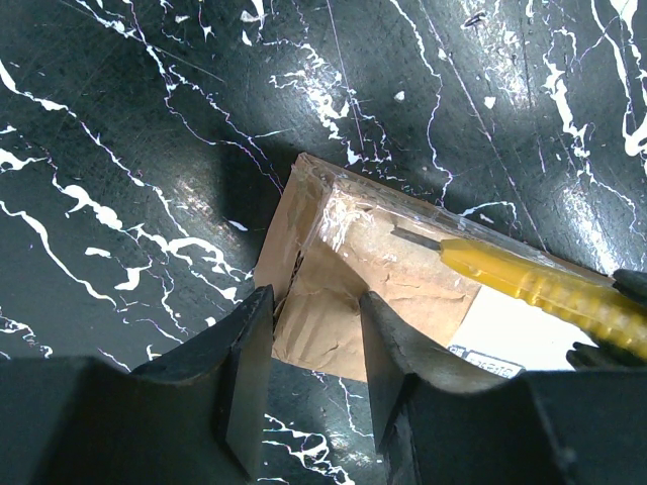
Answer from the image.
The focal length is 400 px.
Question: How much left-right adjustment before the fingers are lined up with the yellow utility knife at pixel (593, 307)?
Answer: Maybe 6.3 centimetres to the right.

